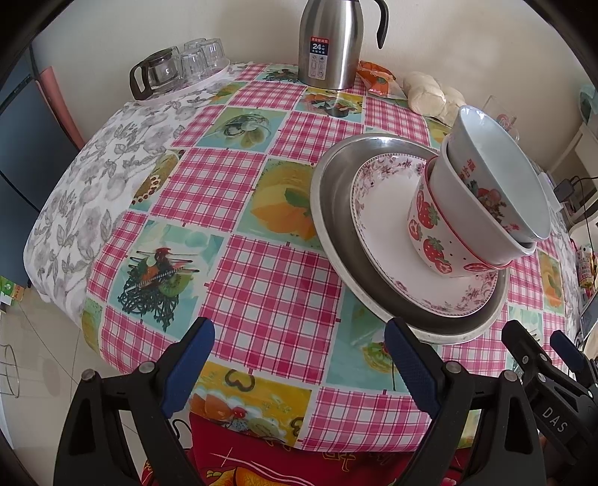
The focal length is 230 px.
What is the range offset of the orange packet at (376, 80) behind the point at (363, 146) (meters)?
0.126 metres

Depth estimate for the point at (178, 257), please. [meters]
0.222 metres

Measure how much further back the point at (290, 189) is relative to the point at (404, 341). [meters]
0.177 metres

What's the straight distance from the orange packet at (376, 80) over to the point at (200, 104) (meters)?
0.358 metres

